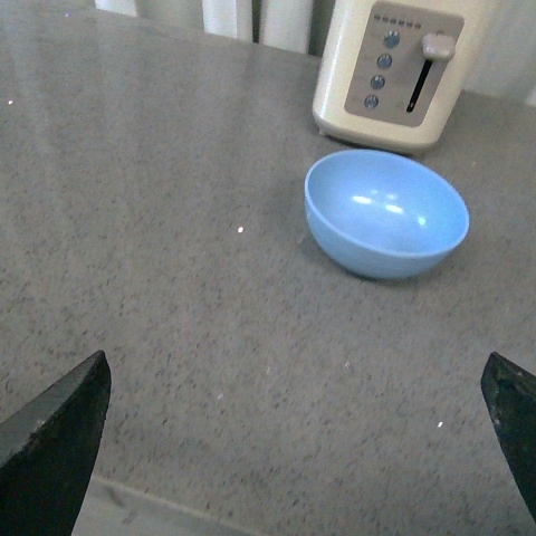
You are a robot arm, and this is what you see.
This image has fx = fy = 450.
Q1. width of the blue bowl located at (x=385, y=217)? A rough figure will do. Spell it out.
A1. five inches

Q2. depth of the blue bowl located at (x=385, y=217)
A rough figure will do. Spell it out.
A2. sixteen inches

